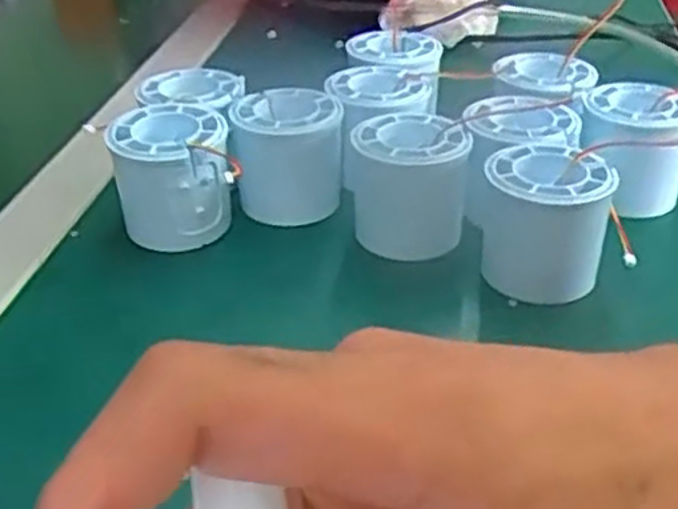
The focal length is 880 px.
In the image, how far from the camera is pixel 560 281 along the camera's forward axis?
0.377 m

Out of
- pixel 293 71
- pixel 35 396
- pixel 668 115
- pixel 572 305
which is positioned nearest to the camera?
pixel 35 396

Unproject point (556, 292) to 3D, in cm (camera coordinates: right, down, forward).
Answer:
(9.4, 1.6, 37.8)

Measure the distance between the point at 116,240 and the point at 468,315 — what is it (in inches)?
6.81

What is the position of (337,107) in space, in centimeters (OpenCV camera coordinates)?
(-0.1, -7.1, 42.7)

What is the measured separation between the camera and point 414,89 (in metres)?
0.448

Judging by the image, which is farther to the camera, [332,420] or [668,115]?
[668,115]

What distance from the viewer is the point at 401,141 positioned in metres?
0.400

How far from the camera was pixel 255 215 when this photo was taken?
0.440 meters

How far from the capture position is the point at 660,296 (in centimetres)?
39.3

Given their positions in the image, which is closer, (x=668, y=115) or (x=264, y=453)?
(x=264, y=453)

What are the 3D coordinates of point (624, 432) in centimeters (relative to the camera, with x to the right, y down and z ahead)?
(5.1, 3.2, 15.8)

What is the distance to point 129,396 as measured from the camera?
138 mm

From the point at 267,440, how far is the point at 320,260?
281 mm

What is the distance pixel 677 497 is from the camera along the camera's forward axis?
155 millimetres

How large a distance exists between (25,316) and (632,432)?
280 millimetres

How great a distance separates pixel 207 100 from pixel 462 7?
260mm

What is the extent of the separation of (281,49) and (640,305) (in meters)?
0.366

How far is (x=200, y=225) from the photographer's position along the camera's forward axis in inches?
16.40

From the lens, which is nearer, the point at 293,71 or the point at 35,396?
the point at 35,396

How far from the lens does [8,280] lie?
40.5cm

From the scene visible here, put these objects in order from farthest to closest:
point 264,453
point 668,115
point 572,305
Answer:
point 668,115, point 572,305, point 264,453

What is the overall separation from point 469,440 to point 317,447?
0.025 m
